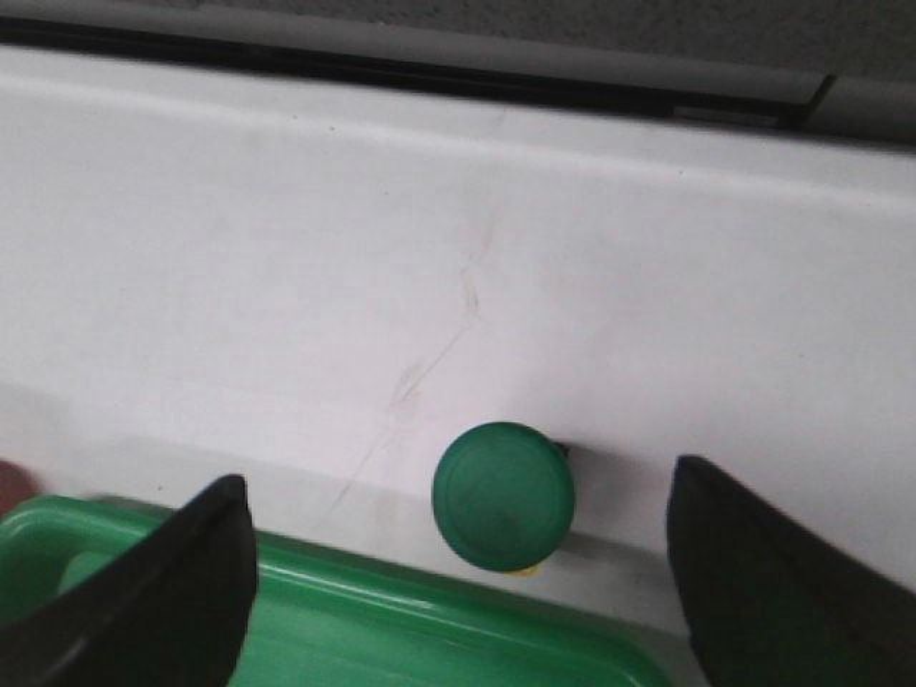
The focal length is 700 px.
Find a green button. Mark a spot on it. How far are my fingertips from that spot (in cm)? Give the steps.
Where the fingertips would meet: at (471, 520), depth ~ 11.7 cm
Green button: at (504, 494), depth ~ 18.8 cm
Ahead = object depth - fingertip depth = 18.8 - 11.7 = 7.1 cm
Right of the fingertips ~ 1.1 cm
Down from the fingertips ~ 1.3 cm
Total distance = sqrt(ahead**2 + right**2 + down**2) = sqrt(7.1**2 + 1.1**2 + 1.3**2) = 7.3 cm
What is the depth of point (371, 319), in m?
0.285
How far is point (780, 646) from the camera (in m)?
0.080
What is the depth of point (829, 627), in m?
0.069
